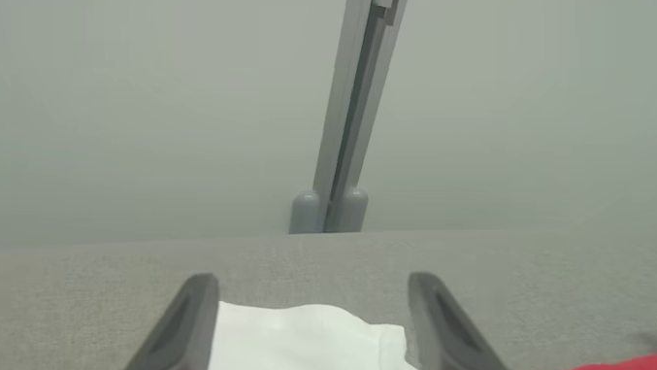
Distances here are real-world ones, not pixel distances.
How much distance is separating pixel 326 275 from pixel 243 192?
0.330 metres

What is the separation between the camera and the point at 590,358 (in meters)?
0.300

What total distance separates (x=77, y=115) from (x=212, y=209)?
194 millimetres

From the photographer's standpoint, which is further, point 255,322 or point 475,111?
point 475,111

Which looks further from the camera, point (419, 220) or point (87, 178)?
point (419, 220)

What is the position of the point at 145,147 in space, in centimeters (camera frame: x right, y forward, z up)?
(-21.6, 56.5, 4.4)

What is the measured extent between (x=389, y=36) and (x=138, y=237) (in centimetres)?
40.5

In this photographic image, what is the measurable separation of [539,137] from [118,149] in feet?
1.906

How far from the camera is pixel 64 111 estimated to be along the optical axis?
0.518 metres

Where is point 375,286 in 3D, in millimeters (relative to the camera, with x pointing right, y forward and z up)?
(32, 324, -71)

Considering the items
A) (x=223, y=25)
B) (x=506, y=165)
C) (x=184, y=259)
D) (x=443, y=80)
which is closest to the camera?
(x=184, y=259)

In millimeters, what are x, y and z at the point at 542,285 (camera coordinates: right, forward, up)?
(168, 365, -78)

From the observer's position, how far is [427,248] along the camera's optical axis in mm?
382

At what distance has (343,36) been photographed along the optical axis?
1.876ft

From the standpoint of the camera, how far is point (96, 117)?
0.532 meters

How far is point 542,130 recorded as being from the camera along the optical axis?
716mm

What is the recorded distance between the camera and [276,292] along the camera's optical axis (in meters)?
0.303

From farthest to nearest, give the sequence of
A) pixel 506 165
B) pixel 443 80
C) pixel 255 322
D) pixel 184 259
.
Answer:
pixel 506 165, pixel 443 80, pixel 184 259, pixel 255 322

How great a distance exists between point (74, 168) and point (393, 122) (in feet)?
1.311

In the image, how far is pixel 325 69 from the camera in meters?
0.583

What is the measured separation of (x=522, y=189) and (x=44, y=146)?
26.55 inches

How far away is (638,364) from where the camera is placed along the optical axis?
0.961ft
